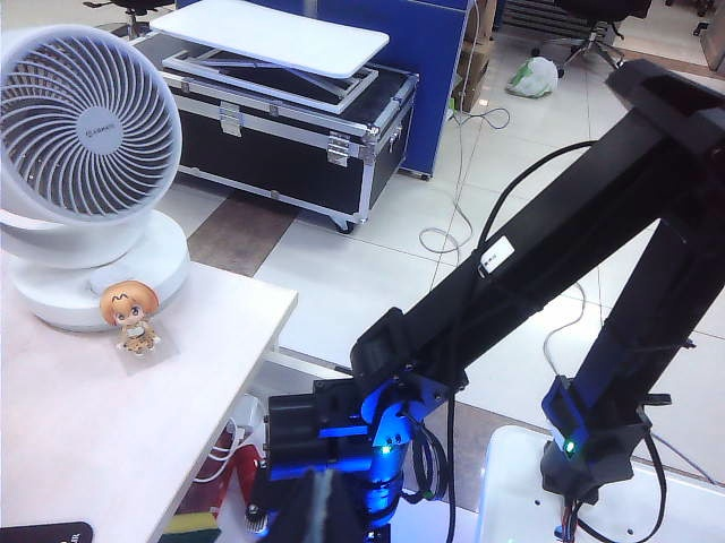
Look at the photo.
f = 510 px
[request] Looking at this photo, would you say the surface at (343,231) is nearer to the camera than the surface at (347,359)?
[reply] No
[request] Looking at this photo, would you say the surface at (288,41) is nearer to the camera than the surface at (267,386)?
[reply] No
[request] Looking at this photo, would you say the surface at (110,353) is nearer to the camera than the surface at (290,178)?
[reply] Yes
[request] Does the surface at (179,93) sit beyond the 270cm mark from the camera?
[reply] No
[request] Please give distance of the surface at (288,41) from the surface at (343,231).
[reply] approx 69cm
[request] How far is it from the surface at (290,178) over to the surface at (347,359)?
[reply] Roughly 73cm in a straight line.
